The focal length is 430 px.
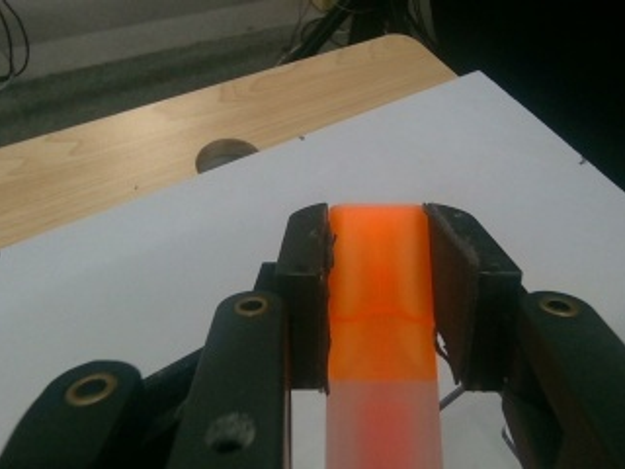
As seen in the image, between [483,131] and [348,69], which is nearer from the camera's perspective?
[483,131]

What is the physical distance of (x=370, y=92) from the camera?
0.379 m

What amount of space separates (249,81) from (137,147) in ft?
0.376

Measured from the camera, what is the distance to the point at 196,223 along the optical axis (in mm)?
266

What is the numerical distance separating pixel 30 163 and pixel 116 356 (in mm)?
169

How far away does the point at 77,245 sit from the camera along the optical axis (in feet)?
0.820

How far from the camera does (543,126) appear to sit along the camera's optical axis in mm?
350

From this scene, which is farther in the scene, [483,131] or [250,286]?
[483,131]

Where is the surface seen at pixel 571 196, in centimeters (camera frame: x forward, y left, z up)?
(31.1, -19.7, 2.9)

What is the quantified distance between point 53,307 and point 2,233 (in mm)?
80

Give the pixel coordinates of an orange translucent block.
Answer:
[379,272]

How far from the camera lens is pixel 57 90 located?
1.312 m

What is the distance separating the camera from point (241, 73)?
4.757ft

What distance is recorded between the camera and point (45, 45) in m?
1.327

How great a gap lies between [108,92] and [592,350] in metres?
1.507

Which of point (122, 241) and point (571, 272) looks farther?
point (571, 272)

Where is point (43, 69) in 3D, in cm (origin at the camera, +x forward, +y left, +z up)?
(134.2, 82.6, 50.9)

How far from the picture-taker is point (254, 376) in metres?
0.058
